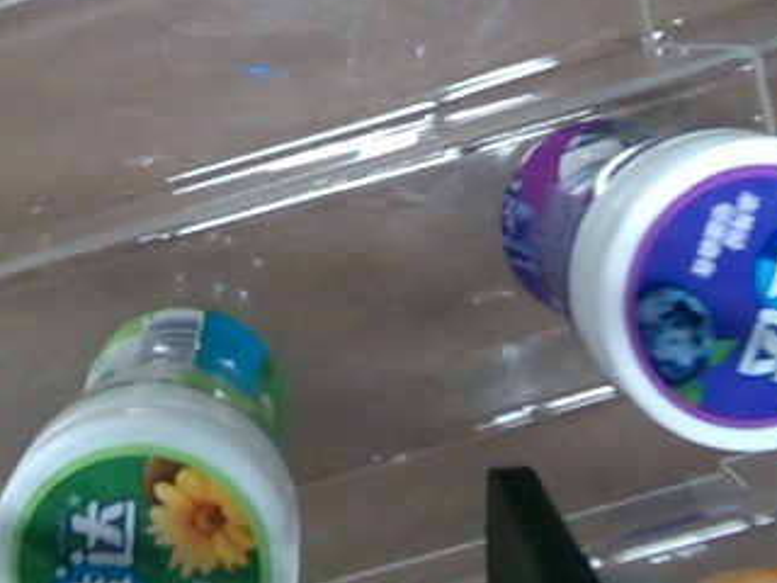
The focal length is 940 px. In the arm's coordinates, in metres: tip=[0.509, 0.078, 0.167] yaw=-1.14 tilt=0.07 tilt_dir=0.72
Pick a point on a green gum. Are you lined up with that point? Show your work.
Green gum: pixel (146, 535)
Spot straight below the gripper: (226, 453)
Gap right in the image ≈ -0.014 m
Gap up in the image ≈ -0.013 m
Image right, in the arm's axes = (cos(yaw), sin(yaw)) = (cos(-1.14), sin(-1.14)) = (0.418, -0.909)
Image up, in the arm's axes = (-sin(yaw), cos(yaw)) = (0.909, 0.418)
Move = gap right × image right + gap up × image up = -0.014 × (0.418, -0.909) + (-0.013) × (0.909, 0.418) = (-0.018, 0.007) m
Target = tip + move = (0.509, 0.078) + (-0.018, 0.007) = (0.491, 0.085) m
Length of the move = √((-0.018)² + 0.007²) = 0.019 m
Lined up (within 0.02 m)? 0.019 < 0.02, so yes
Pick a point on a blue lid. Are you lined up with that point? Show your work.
Blue lid: pixel (744, 287)
Spot straight below the gripper: (226, 453)
Gap right in the image ≈ 0.088 m
Gap up in the image ≈ 0.029 m
Image right, in the arm's axes = (cos(yaw), sin(yaw)) = (cos(-1.14), sin(-1.14)) = (0.418, -0.909)
Image up, in the arm's axes = (-sin(yaw), cos(yaw)) = (0.909, 0.418)
Move = gap right × image right + gap up × image up = 0.088 × (0.418, -0.909) + 0.029 × (0.909, 0.418) = (0.063, -0.068) m
Target = tip + move = (0.509, 0.078) + (0.063, -0.068) = (0.572, 0.010) m
Length of the move = √(0.063² + (-0.068)²) = 0.093 m
Lined up (within 0.02 m)? 0.093 ≥ 0.02, so no
